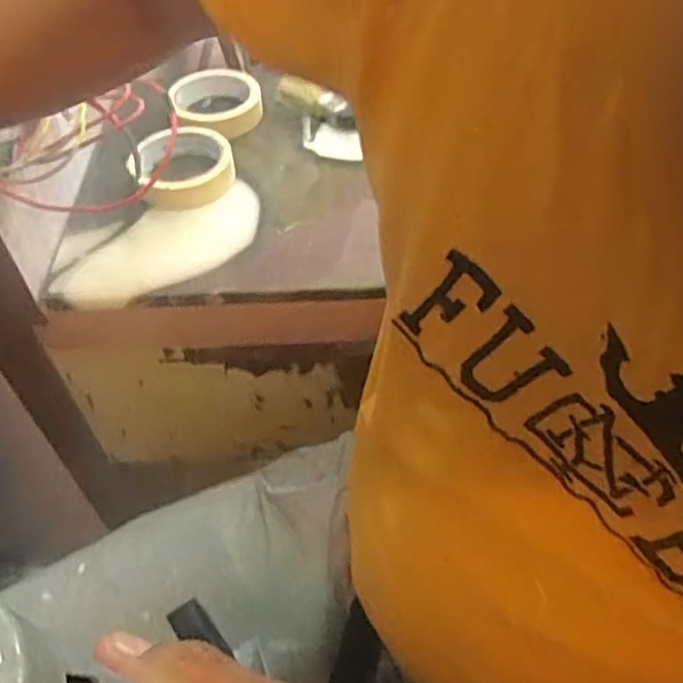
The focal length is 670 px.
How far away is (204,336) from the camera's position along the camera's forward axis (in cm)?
59.1

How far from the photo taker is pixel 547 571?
1.031 ft

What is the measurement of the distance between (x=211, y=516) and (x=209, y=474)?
25.0 cm

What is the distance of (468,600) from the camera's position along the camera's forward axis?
13.37 inches

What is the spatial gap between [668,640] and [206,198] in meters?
0.496

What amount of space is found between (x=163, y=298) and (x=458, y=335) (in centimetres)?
32.1

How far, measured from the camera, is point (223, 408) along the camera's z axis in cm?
66.9

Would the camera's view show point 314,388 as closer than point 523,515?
No

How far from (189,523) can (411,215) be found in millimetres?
326

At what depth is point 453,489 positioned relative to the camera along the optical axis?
0.334 meters

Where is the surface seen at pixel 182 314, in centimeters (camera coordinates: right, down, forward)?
(-13.4, -2.3, 56.7)

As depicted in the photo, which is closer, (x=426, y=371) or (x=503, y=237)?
(x=503, y=237)

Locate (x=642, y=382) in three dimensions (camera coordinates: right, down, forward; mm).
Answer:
(112, 15, 252)

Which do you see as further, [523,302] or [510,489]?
[510,489]

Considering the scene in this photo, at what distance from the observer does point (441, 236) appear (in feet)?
0.890

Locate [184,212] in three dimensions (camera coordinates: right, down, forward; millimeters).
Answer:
(-142, -117, 610)

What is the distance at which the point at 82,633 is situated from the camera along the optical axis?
1.419 feet

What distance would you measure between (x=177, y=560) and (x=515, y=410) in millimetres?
285

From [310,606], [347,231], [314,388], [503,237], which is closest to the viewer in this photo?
[503,237]

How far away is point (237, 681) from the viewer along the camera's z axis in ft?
0.660

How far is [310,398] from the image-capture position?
2.161 ft

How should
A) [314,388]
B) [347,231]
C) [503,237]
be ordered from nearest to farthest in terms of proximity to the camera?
[503,237] → [347,231] → [314,388]

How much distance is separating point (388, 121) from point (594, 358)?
122mm
